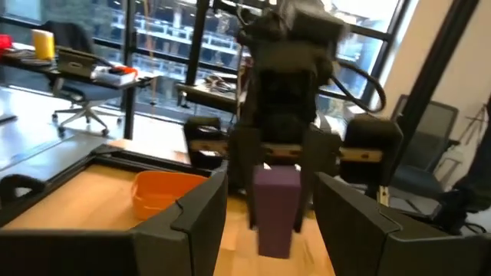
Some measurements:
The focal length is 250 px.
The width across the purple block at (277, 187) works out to 2.5cm.
